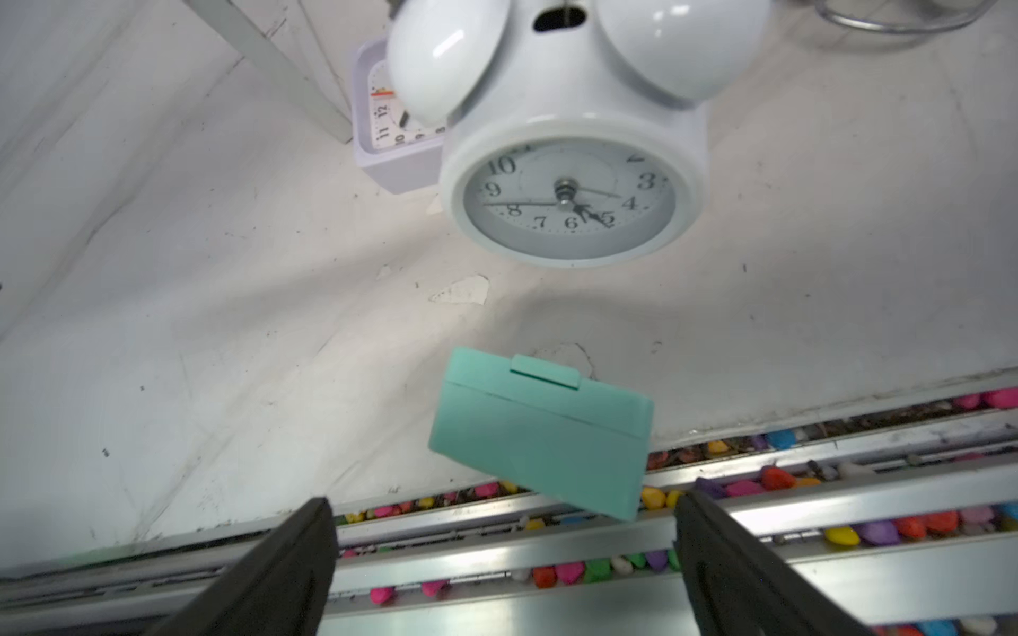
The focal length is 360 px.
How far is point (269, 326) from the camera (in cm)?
22.7
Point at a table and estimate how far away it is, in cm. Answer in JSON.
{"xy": [221, 276], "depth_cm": 24.2}
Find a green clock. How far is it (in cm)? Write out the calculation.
Location: (542, 435)
Opposite edges: (440, 394), (647, 460)
Apparent size = sqrt((647 - 440)^2 + (460 - 394)^2) = 217 px
Actual size: about 6.5 cm
Depth = focal length * actual size / apparent size = 360 * 6.5 / 217 = 10.8 cm
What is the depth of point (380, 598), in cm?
19.2
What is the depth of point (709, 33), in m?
0.069
